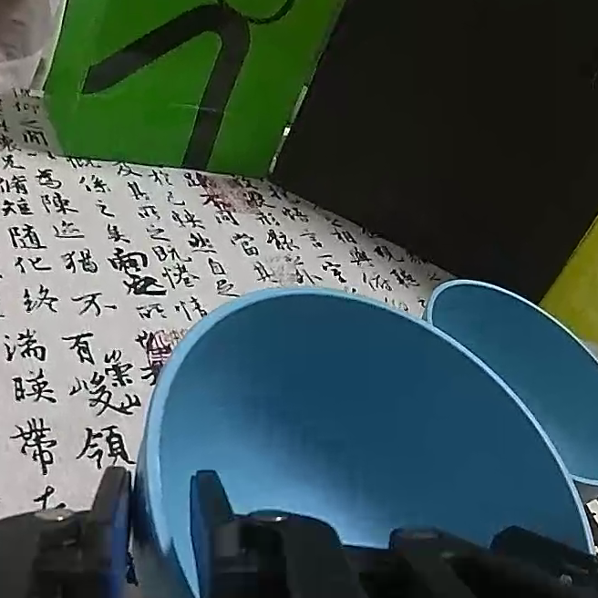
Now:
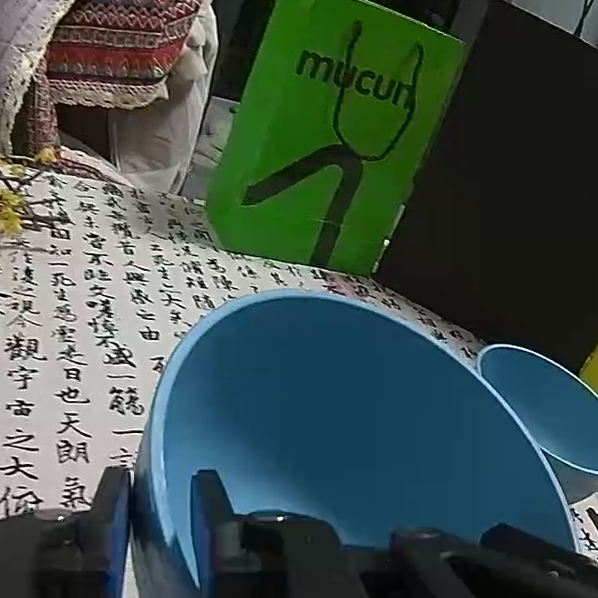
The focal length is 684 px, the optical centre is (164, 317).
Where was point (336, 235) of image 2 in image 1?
[218, 126]
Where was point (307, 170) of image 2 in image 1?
[172, 40]
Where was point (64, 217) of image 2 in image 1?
out of view
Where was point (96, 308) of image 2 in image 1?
out of view
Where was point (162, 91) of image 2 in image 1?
out of view
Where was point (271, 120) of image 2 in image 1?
out of view
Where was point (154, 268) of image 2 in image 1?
out of view
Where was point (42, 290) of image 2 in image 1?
out of view
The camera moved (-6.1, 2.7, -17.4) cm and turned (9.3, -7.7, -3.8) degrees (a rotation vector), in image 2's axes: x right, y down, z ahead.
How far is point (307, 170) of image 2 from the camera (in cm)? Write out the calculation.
Match in image 1: (172, 40)
Lens distortion: too large to triangulate
Depth by eye ≈ 64.2 cm
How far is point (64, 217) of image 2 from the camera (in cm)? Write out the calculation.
Match in image 1: out of view, so can't triangulate
Depth by eye ≈ 64.0 cm
